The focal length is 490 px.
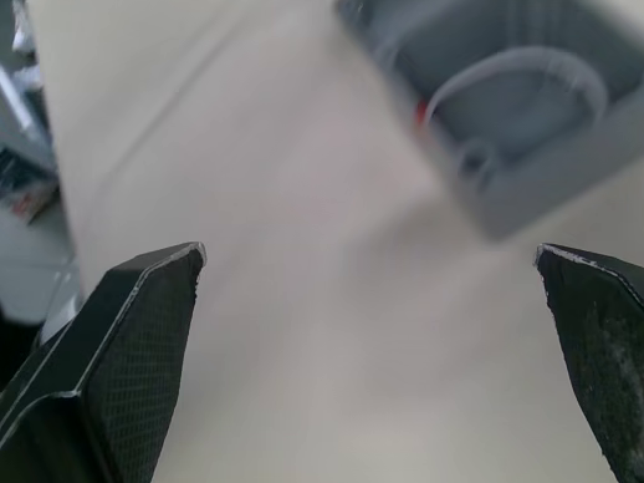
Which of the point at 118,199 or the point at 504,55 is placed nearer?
the point at 504,55

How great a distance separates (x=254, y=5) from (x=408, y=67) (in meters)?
0.143

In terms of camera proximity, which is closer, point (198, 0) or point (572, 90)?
point (572, 90)

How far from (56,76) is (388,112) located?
25.8 cm

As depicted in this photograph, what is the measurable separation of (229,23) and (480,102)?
0.568 feet

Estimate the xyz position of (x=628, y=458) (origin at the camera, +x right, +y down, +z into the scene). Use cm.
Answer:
(4.5, 3.2, 7.1)

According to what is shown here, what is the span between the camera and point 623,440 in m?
0.072

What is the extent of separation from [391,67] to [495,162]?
0.245 feet

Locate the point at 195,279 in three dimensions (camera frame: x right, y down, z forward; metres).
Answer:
(-0.027, 0.008, 0.104)

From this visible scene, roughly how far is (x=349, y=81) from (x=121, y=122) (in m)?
0.146

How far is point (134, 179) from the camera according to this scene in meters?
0.267

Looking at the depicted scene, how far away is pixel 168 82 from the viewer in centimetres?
29.1

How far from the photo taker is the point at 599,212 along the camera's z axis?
166 mm

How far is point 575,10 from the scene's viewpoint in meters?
0.164

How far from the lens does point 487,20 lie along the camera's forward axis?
0.188 m

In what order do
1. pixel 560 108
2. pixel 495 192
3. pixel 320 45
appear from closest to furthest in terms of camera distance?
pixel 495 192, pixel 560 108, pixel 320 45

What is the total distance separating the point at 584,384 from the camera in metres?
0.083

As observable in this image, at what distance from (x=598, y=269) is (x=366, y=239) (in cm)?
12.0

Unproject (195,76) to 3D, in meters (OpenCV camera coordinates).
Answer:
(-0.073, -0.096, 0.283)

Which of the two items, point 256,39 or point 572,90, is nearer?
point 572,90

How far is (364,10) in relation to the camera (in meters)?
0.241

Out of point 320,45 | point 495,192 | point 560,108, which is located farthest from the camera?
point 320,45

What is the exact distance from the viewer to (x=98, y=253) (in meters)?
0.255
